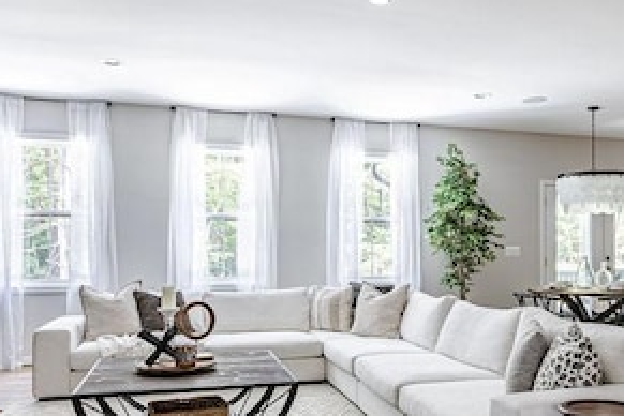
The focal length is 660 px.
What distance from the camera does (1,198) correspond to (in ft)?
22.3

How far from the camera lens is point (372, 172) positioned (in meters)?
7.78

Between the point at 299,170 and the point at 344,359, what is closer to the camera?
the point at 344,359

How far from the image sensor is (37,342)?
512 cm

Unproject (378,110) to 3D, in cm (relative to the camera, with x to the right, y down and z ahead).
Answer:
(74, -102, 719)

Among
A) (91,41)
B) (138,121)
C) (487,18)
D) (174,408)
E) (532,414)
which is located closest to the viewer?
(532,414)

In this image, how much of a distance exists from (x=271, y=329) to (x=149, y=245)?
181 cm

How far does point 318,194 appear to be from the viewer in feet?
24.7

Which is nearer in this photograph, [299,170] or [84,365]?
[84,365]

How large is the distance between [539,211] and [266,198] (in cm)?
350

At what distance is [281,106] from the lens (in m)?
7.08

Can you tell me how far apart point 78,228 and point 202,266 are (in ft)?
4.17

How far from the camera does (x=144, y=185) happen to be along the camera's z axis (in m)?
7.18

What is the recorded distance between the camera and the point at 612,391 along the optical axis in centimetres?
258

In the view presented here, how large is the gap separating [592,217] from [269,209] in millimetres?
4286

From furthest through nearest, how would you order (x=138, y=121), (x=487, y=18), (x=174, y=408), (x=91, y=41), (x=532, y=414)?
(x=138, y=121) → (x=91, y=41) → (x=487, y=18) → (x=174, y=408) → (x=532, y=414)

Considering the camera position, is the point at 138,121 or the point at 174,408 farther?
the point at 138,121

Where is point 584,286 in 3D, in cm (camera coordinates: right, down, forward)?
(307, 88, 706)

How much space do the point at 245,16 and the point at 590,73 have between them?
3.01m

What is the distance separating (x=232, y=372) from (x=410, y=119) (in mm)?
4672

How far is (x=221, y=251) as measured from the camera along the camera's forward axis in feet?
24.0

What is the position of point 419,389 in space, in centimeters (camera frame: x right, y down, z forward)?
(58, 98, 344)

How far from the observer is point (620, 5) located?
408 cm
